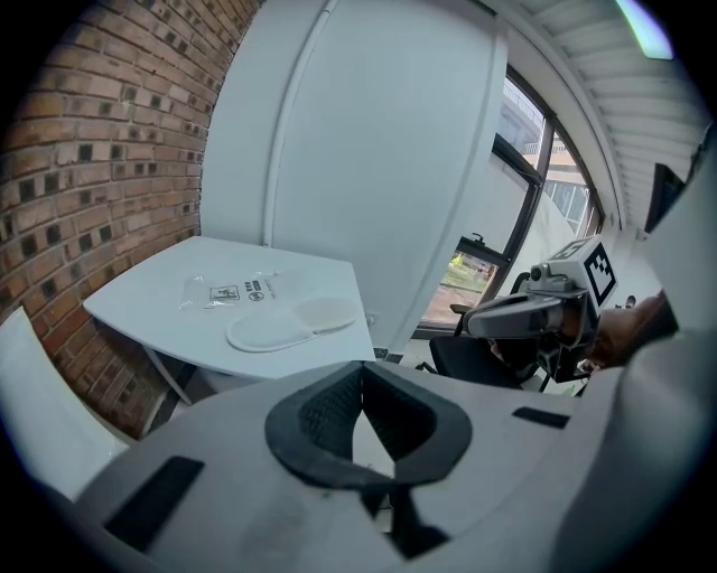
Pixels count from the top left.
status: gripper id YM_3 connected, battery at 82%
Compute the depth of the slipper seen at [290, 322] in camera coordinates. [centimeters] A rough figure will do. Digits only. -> 36
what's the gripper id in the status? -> the gripper id is YM_3.
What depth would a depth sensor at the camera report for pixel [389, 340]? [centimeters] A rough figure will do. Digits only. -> 120
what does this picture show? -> it's a wide fisheye view past a dark gripper of a white table with a slipper and a clear plastic bag on it.
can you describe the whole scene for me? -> a white slipper and a clear plastic bag with printed symbols are lying on a white table beside a brick wall. a dark gripper is in the foreground, and on the right someone's hand is at another handheld device with a black and white marker on it. behind that there's a black chair and a tall dark-framed window.
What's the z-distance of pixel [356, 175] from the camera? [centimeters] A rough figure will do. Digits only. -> 69
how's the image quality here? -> fairly bright, a bit soft, with fisheye distortion
